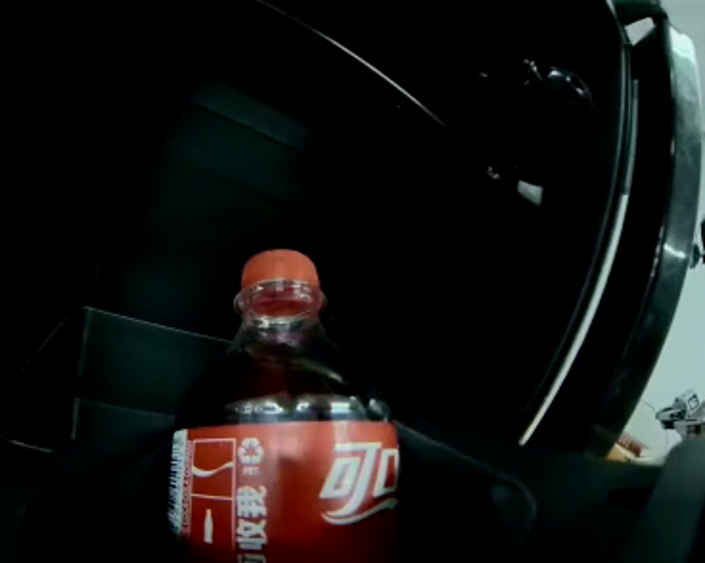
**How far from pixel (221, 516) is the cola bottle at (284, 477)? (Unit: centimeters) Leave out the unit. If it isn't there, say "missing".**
2.0

